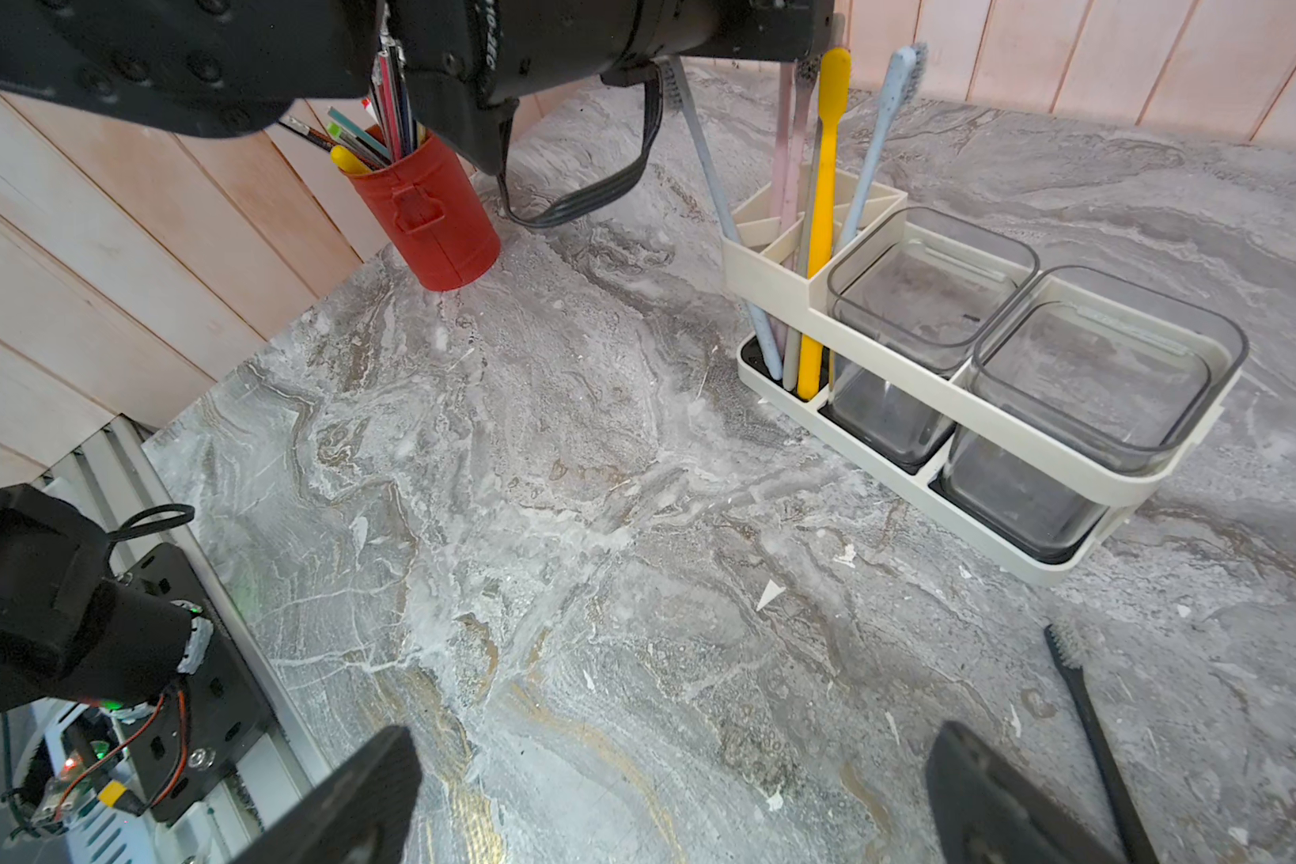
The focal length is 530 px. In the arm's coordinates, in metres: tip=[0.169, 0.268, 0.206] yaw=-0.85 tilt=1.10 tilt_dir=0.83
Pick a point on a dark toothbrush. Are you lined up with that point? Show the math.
Dark toothbrush: at (1089, 726)
Where the gripper would land if lowered vertically: (770, 824)
Offset right in the image ≈ 0.148 m
Offset up in the image ≈ 0.034 m
Image right, in the arm's axes = (cos(yaw), sin(yaw)) = (cos(-0.85), sin(-0.85)) = (0.660, -0.751)
Image up, in the arm's axes = (-sin(yaw), cos(yaw)) = (0.751, 0.660)
Move = offset right × image right + offset up × image up = 0.148 × (0.660, -0.751) + 0.034 × (0.751, 0.660) = (0.123, -0.089) m
Target = tip + move = (0.169, 0.268) + (0.123, -0.089) = (0.292, 0.179) m
Length of the move = √(0.123² + (-0.089)²) = 0.152 m
Lined up (within 0.02 m)? 0.152 ≥ 0.02, so no
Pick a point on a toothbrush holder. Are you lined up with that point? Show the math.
Toothbrush holder: at (768, 290)
Where the gripper would land if lowered vertically: (770, 824)
Offset right in the image ≈ 0.030 m
Offset up in the image ≈ 0.232 m
Image right, in the arm's axes = (cos(yaw), sin(yaw)) = (cos(-0.85), sin(-0.85)) = (0.660, -0.751)
Image up, in the arm's axes = (-sin(yaw), cos(yaw)) = (0.751, 0.660)
Move = offset right × image right + offset up × image up = 0.030 × (0.660, -0.751) + 0.232 × (0.751, 0.660) = (0.194, 0.131) m
Target = tip + move = (0.169, 0.268) + (0.194, 0.131) = (0.363, 0.399) m
Length of the move = √(0.194² + 0.131²) = 0.234 m
Lined up (within 0.02 m)? 0.234 ≥ 0.02, so no
